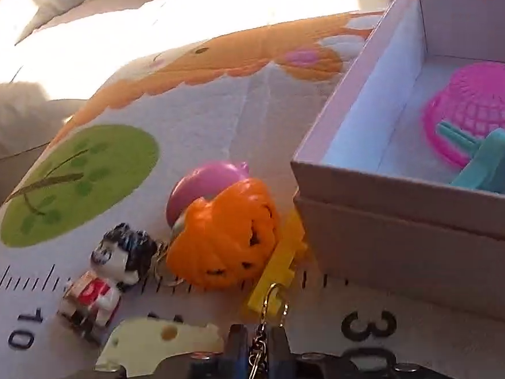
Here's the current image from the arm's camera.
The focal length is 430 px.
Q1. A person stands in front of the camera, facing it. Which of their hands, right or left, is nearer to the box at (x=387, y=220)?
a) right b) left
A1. b

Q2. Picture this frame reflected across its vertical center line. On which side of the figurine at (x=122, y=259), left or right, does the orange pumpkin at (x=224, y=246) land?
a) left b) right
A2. a

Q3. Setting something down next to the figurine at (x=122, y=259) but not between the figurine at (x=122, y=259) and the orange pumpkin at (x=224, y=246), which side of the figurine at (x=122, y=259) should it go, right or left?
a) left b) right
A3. a

